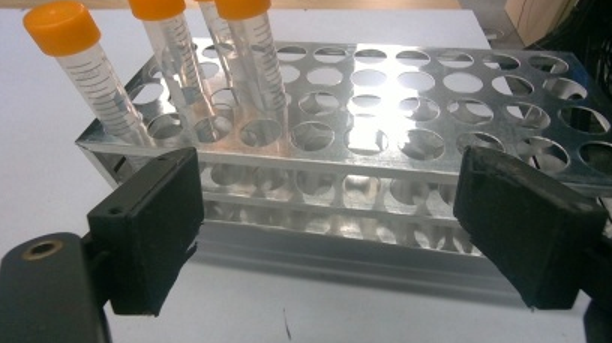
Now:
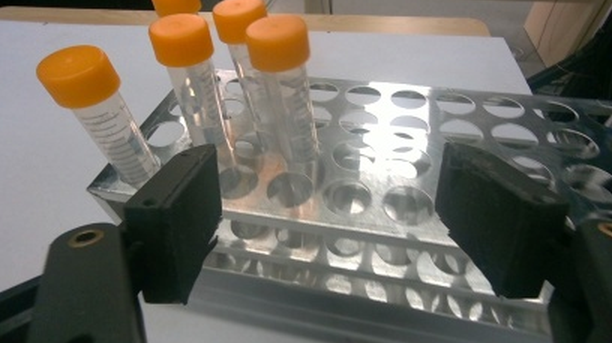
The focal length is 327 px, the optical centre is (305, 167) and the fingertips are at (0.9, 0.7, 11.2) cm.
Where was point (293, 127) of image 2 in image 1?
[263, 82]
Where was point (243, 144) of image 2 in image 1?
[219, 98]
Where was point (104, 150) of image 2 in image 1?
[89, 100]
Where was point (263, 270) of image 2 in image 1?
[246, 217]
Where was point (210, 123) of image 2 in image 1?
[189, 83]
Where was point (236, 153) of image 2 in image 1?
[212, 105]
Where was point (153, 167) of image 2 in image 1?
[136, 119]
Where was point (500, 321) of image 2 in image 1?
[462, 249]
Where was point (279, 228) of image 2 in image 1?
[255, 167]
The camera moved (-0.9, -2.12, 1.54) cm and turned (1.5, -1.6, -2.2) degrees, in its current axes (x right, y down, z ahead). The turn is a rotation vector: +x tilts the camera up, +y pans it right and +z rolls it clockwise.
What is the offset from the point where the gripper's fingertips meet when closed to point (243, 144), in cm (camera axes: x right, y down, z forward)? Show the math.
Same point in image 1: (219, 98)
Lens distortion: small
Corrected for the turn = (219, 98) rotated by (-1.5, 1.6, 2.2) degrees = (232, 104)
Disparity in y = 104 - 144 = -40 px
Pixels from centre = 104 - 167 = -63 px
Depth = (focal length * move down - pixels from centre * move ahead) / disparity = (327 * (-2.12) - (-63) * 1.54) / (-40) = (-693.24 - (-97.02)) / (-40) = -596.22 / (-40) = 14.9 cm
Right of the camera = (x - centre x) * depth / focal length = (243 - 305) * 14.9 / 327 = -2.8 cm
Down from the camera = (y - centre y) * depth / focal length = (144 - 167) * 14.9 / 327 = -1.0 cm
From the fingertips = (right, down, depth) - fingertips = (-2.8, -1.0, 14.9) - (0.9, 0.7, 11.2) = (-3.7, -1.7, 3.7) cm
If I closed now, would that point be between the fingertips? no
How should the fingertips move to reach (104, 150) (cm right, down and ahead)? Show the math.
Same point in image 1: (89, 100)
Lens distortion: small
Corrected for the turn = (89, 100) rotated by (-1.5, 1.6, 2.2) degrees = (105, 102)
Disparity in y = 102 - 150 = -48 px
Pixels from centre = 102 - 167 = -65 px
Depth = (focal length * move down - pixels from centre * move ahead) / disparity = (327 * (-2.12) - (-65) * 1.54) / (-48) = (-693.24 - (-100.1)) / (-48) = -593.14 / (-48) = 12.4 cm
Right of the camera = (x - centre x) * depth / focal length = (104 - 305) * 12.4 / 327 = -7.6 cm
Down from the camera = (y - centre y) * depth / focal length = (150 - 167) * 12.4 / 327 = -0.6 cm
From the fingertips = (right, down, depth) - fingertips = (-7.6, -0.6, 12.4) - (0.9, 0.7, 11.2) = (-8.5, -1.3, 1.2) cm
If I closed now, would that point be between the fingertips? no
